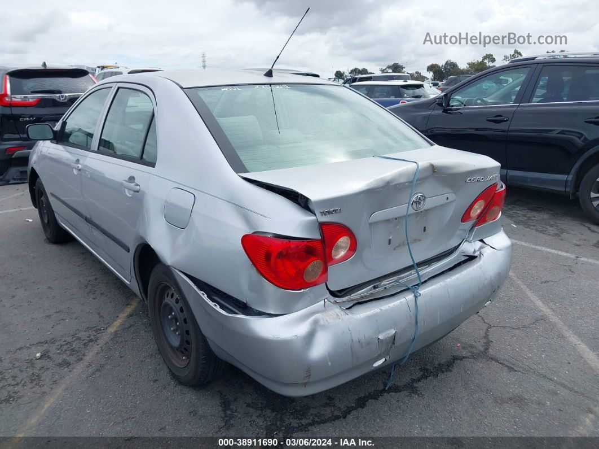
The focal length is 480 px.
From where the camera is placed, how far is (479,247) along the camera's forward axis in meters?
2.55

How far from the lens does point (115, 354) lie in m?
2.91

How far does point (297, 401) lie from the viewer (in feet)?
8.14

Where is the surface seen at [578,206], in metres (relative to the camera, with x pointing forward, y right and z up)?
(5.92, 3.43, 0.22)

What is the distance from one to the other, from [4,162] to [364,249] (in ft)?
24.2

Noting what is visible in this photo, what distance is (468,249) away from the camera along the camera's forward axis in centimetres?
251

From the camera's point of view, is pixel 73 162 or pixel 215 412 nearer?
pixel 215 412

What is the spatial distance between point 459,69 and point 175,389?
7078 cm

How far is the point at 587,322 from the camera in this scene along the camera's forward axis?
320cm

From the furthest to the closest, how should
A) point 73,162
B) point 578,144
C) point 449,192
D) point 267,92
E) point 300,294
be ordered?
point 578,144 → point 73,162 → point 267,92 → point 449,192 → point 300,294

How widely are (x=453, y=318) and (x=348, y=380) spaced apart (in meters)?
0.64

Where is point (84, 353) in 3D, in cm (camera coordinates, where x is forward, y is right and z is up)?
(293, -131, -78)

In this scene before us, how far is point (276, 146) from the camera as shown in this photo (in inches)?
97.5

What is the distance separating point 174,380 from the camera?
264cm

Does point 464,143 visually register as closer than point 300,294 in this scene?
No

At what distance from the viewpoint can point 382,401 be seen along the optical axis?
2451 millimetres

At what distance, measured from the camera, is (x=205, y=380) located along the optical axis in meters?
2.46

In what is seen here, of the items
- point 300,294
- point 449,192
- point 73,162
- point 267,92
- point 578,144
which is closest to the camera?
point 300,294

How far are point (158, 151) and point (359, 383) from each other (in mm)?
1649

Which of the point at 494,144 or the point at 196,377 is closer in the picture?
the point at 196,377

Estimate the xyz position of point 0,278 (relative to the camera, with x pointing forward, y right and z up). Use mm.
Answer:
(4090, -2537, -454)

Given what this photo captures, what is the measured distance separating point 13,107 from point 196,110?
621 centimetres

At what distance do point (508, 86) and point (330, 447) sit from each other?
5100 millimetres
